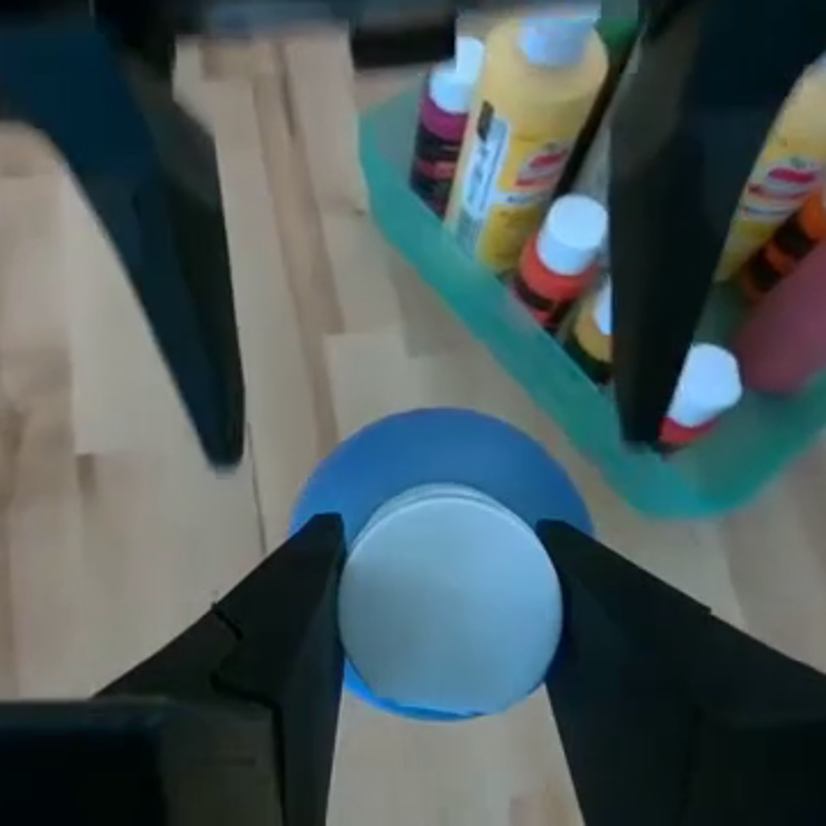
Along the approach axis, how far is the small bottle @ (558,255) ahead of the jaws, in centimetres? Approximately 22.4 cm.
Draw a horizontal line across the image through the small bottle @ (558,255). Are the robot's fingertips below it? Yes.
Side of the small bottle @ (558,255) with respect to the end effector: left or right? Right.
